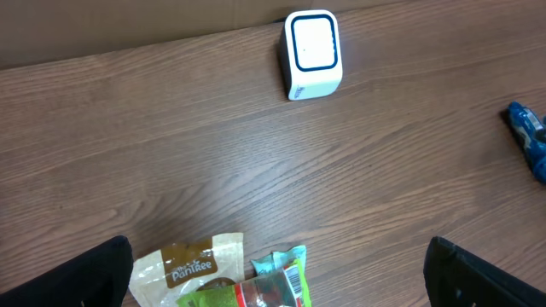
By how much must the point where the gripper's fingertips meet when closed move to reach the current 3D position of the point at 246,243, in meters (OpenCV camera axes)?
(-0.042, 0.106, 0.338)

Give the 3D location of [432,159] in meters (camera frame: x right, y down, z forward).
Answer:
(0.299, 0.011, 0.523)

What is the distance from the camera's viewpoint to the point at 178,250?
1.238 feet

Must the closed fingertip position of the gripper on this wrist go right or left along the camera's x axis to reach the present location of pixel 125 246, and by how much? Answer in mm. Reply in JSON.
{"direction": "left", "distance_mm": 50}

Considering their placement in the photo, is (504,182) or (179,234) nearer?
(179,234)

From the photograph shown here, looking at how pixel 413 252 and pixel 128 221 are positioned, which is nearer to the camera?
pixel 128 221

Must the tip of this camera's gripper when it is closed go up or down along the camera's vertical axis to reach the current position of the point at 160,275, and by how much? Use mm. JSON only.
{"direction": "down", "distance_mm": 128}

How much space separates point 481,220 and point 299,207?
35.4 cm

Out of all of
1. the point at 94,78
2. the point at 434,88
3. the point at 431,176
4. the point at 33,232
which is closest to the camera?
the point at 33,232

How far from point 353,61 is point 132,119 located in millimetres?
413

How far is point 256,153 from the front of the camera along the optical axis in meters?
0.47

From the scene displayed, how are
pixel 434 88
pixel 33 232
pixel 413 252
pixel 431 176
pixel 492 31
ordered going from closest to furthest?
pixel 33 232 < pixel 413 252 < pixel 431 176 < pixel 434 88 < pixel 492 31

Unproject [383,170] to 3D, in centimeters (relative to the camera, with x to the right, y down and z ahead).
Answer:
(19.7, 3.1, 50.0)

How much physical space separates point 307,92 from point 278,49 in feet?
0.35

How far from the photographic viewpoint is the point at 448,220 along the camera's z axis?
502 mm

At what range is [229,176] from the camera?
45.0 cm

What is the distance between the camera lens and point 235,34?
507 mm

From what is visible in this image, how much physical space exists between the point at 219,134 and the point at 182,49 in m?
0.17

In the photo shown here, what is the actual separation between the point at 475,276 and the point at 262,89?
17.92 inches

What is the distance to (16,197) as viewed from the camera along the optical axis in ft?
1.29

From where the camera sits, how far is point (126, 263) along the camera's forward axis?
9.3cm

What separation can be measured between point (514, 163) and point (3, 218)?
34.74 inches

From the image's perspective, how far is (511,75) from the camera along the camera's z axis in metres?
0.60

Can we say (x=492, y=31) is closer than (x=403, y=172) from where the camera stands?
No

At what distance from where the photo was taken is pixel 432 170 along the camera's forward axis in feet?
1.70

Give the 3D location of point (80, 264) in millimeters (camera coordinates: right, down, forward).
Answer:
(-52, 30, 73)

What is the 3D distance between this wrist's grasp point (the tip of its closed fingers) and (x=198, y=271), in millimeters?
330
